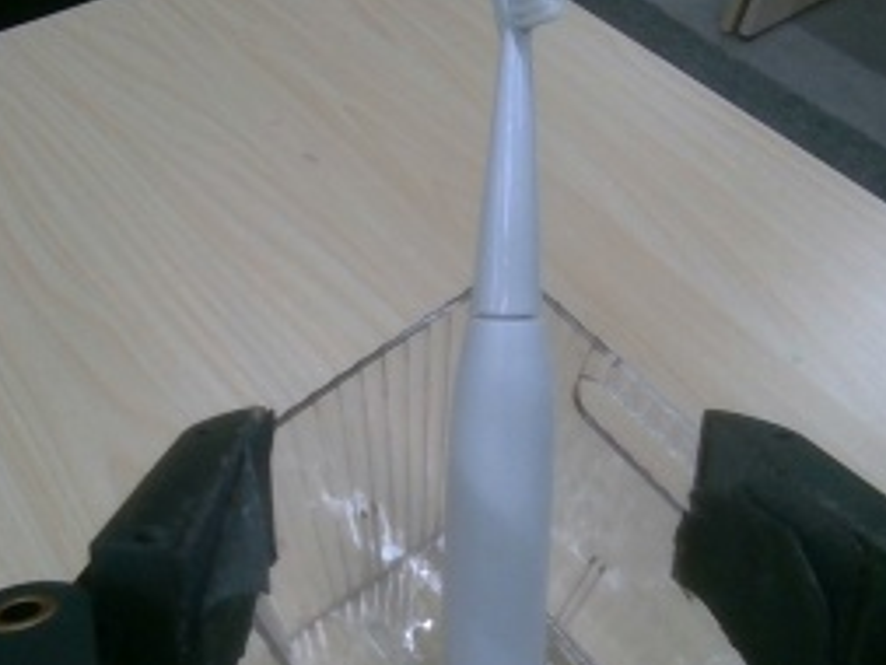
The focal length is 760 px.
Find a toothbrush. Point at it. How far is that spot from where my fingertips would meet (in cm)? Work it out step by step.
Where the fingertips would meet: pixel (472, 453), depth ≈ 11.2 cm
Toothbrush: pixel (499, 505), depth ≈ 15.6 cm
Ahead = object depth - fingertip depth = 15.6 - 11.2 = 4.4 cm
Right of the fingertips ≈ 0.9 cm
Down from the fingertips ≈ 1.3 cm
Distance = √(ahead² + right² + down²) = √(4.4² + 0.9² + 1.3²) = 4.7 cm
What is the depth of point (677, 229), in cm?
33.7
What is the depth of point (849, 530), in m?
0.071
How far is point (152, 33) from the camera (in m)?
0.408
